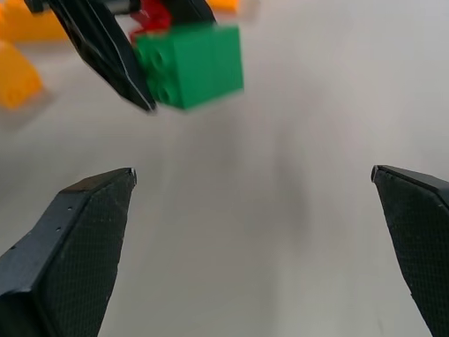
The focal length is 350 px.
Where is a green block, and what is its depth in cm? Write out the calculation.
Position in the image: (192, 63)
Opposite edges: (146, 75), (240, 57)
Apparent size = √((240 − 146)² + (75 − 57)²) = 96 px
Real size ≈ 4.3 cm
Distance from the camera = focal length × real size ÷ apparent size = 350 × 4.3 ÷ 96 = 15.7 cm
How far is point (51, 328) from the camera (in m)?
0.06
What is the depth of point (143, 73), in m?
0.15
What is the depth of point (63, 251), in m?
0.06
